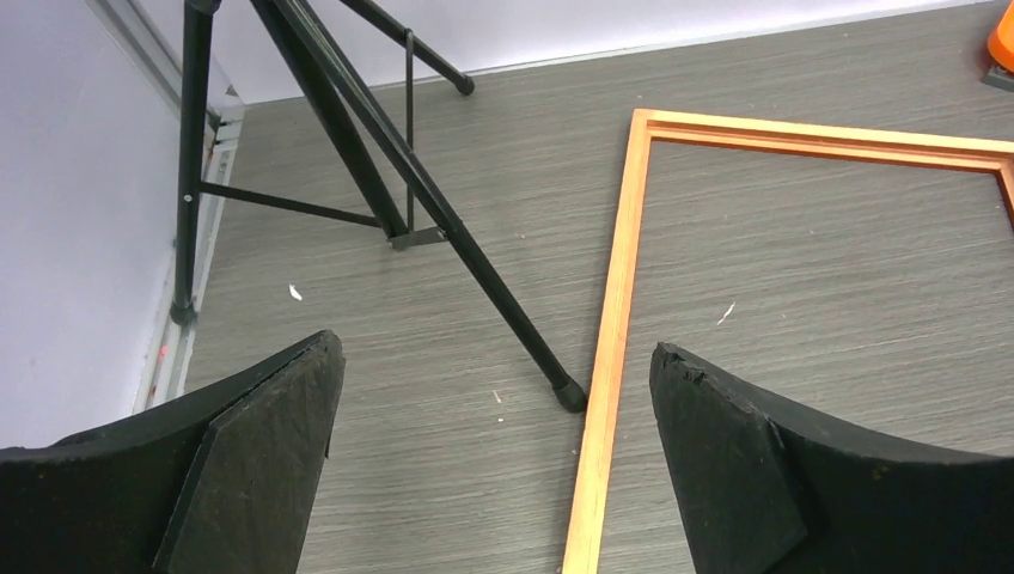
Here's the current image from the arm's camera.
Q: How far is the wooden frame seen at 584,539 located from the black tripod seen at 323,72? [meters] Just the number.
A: 0.314
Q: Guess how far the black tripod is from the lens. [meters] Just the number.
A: 0.297
